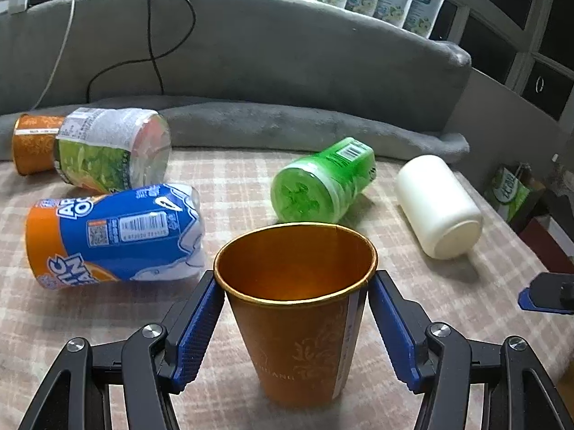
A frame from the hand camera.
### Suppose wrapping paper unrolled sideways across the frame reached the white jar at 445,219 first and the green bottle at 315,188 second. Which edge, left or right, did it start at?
right

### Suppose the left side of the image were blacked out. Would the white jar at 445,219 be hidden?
no

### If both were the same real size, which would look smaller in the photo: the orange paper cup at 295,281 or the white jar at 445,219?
the white jar

